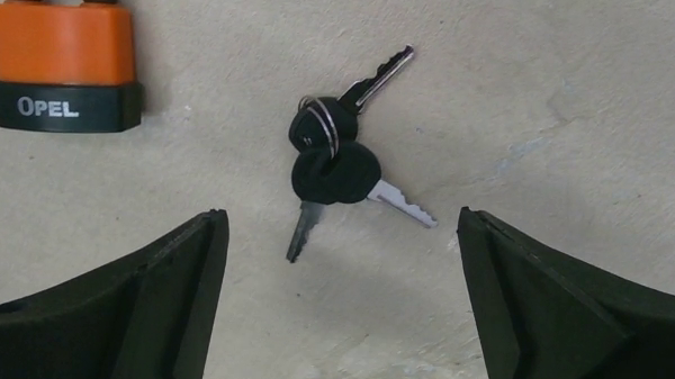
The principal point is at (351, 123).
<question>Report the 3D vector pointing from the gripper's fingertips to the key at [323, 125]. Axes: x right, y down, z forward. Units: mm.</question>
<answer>(-7, -26, 17)</answer>
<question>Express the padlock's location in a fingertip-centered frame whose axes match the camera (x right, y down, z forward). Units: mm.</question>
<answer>(-90, -38, 8)</answer>
